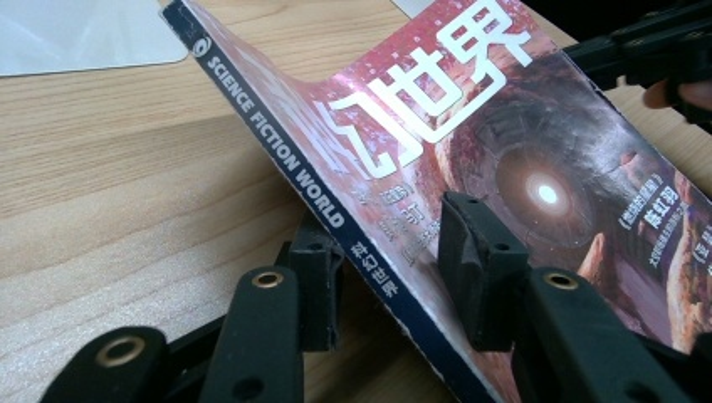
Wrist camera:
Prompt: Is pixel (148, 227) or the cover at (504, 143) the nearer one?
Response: pixel (148, 227)

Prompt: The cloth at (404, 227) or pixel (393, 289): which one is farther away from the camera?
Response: not in the image

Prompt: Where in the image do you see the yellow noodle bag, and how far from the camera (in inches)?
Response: not visible

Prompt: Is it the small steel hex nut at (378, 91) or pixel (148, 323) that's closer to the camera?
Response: no small steel hex nut visible

